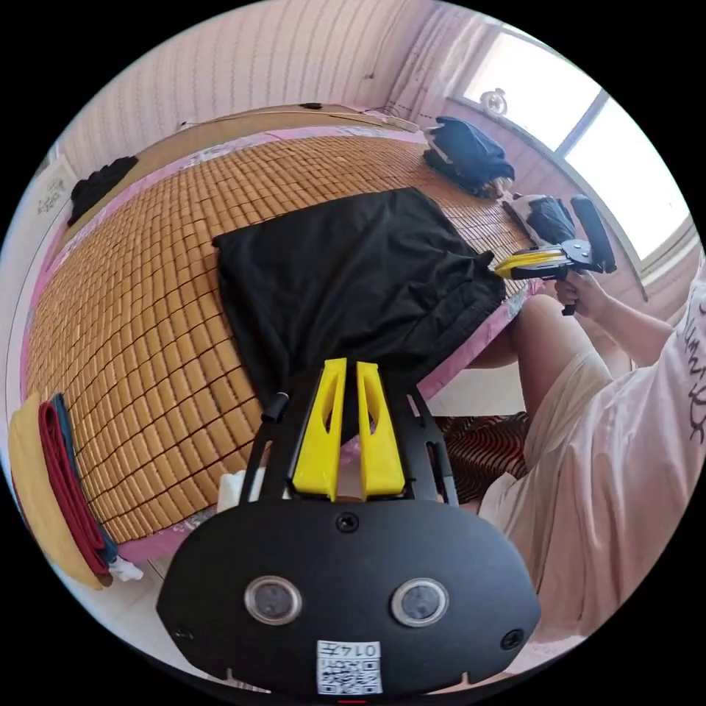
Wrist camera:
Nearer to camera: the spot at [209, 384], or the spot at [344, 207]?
The spot at [209, 384].

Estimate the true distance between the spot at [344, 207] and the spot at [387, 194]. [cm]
13.1 centimeters.

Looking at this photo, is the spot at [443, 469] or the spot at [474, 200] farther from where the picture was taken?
The spot at [474, 200].

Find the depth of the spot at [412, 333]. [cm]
27.6 centimeters.

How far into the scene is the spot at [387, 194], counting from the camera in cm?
37.5 centimeters.

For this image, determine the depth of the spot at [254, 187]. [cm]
32.5 centimeters.

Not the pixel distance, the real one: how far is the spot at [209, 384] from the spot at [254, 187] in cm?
43.0 centimeters.

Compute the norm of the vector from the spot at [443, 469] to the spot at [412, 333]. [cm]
22.9 centimeters.

